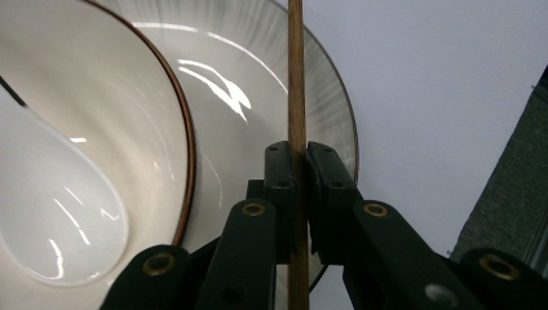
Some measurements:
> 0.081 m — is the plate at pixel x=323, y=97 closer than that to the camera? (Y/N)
N
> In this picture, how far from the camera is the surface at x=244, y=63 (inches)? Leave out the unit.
5.8
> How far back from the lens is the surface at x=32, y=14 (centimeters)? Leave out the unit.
8.8
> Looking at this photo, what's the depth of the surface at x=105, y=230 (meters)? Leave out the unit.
0.109
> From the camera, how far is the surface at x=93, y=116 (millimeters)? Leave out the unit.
122
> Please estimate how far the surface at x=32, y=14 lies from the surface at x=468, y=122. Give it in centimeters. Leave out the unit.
20.9
